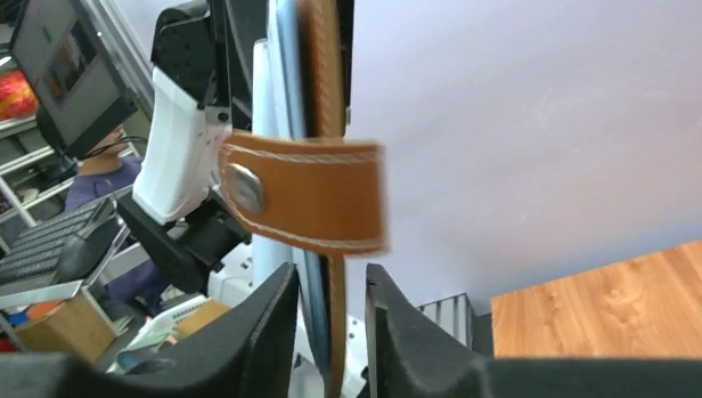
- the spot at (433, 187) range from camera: 0.73 m
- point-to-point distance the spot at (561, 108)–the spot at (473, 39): 0.15 m
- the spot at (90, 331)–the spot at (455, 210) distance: 3.90 m
